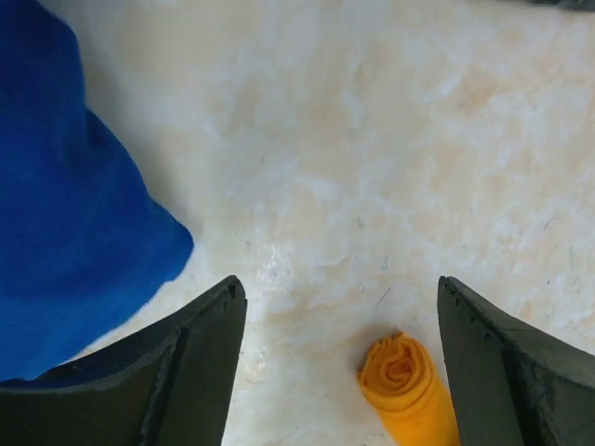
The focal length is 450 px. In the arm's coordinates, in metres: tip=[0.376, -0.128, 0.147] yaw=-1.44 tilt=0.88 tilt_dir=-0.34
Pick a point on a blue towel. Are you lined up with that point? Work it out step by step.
Blue towel: at (38, 243)
Going straight down, the gripper lands at: (232, 242)
Offset right in the image: about -0.091 m
Offset up in the image: about 0.012 m
Image right, in the arm's axes = (cos(yaw), sin(yaw)) = (cos(-1.44), sin(-1.44)) = (0.130, -0.991)
Image up, in the arm's axes = (-sin(yaw), cos(yaw)) = (0.991, 0.130)
Move = offset right * image right + offset up * image up = -0.091 * (0.130, -0.991) + 0.012 * (0.991, 0.130) = (0.000, 0.092) m
New position = tip + move = (0.376, -0.128) + (0.000, 0.092) = (0.376, -0.036) m
Length of the move = sqrt(0.000^2 + 0.092^2) = 0.092 m
Lined up (within 0.02 m)? 0.092 >= 0.02, so no
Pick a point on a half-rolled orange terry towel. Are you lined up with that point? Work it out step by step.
Half-rolled orange terry towel: at (405, 391)
Going straight down, the gripper lands at: (232, 242)
Offset right in the image: about 0.101 m
Offset up in the image: about -0.100 m
Image right, in the arm's axes = (cos(yaw), sin(yaw)) = (cos(-1.44), sin(-1.44)) = (0.130, -0.991)
Image up, in the arm's axes = (-sin(yaw), cos(yaw)) = (0.991, 0.130)
Move = offset right * image right + offset up * image up = 0.101 * (0.130, -0.991) + (-0.100) * (0.991, 0.130) = (-0.086, -0.113) m
New position = tip + move = (0.376, -0.128) + (-0.086, -0.113) = (0.290, -0.241) m
Length of the move = sqrt((-0.086)^2 + (-0.113)^2) = 0.142 m
Lined up (within 0.02 m)? 0.142 >= 0.02, so no
